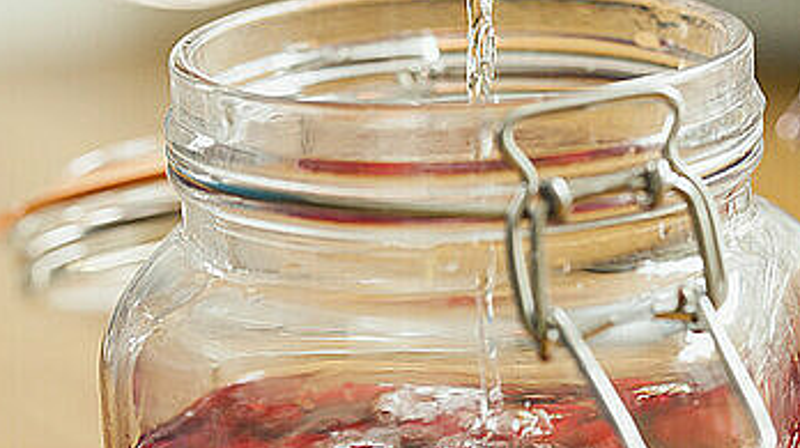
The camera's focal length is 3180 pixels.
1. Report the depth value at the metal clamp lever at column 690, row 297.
From the viewpoint of this photo, the metal clamp lever at column 690, row 297 is 541 mm away.
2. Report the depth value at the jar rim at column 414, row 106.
The depth of the jar rim at column 414, row 106 is 516 mm.
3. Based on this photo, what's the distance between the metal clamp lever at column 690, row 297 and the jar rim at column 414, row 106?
The vector from the metal clamp lever at column 690, row 297 to the jar rim at column 414, row 106 has a length of 61 mm.
